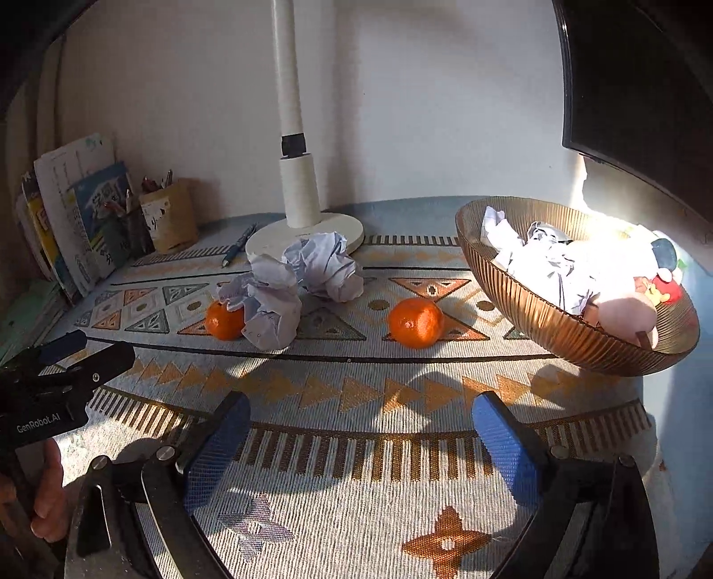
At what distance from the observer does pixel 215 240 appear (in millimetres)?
408

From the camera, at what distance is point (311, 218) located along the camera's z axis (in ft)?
1.183

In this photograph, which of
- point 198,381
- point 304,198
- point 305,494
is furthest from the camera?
point 304,198

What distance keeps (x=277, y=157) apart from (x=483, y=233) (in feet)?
1.080

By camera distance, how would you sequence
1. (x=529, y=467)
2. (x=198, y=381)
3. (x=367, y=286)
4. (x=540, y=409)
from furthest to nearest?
(x=367, y=286)
(x=198, y=381)
(x=540, y=409)
(x=529, y=467)

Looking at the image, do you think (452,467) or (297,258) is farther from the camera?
(297,258)

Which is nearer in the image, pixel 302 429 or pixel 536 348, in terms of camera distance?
pixel 302 429

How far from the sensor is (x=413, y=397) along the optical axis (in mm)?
171

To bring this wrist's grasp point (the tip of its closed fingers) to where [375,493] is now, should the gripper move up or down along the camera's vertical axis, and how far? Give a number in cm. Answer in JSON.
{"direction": "down", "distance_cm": 5.8}

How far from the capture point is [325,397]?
0.174 m

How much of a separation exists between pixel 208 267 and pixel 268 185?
17.6cm

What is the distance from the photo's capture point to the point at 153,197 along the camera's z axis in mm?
322

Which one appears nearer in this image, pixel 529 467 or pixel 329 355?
pixel 529 467

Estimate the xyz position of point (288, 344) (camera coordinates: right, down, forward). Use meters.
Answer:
(-0.055, 0.023, 0.208)

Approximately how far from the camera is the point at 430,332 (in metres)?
0.186

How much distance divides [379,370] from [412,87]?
38.5 centimetres

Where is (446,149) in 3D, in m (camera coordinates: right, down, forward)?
(0.132, -0.250, 0.347)

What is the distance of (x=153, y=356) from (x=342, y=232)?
0.265 meters

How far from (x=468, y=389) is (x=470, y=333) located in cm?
5.7

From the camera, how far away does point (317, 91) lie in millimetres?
302

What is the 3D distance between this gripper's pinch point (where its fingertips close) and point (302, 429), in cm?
5.6

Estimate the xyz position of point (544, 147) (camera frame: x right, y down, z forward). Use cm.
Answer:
(30.2, -27.4, 30.9)

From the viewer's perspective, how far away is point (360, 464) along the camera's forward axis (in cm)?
13.7

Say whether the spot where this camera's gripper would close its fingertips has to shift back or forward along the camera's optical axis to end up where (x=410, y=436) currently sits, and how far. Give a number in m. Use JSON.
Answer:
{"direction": "forward", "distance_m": 0.020}

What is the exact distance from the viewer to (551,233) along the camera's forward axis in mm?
235

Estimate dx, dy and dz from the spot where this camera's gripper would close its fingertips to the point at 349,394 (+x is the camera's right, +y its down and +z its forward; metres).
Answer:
(-0.008, 0.016, 0.046)

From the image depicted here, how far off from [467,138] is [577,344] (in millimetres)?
356
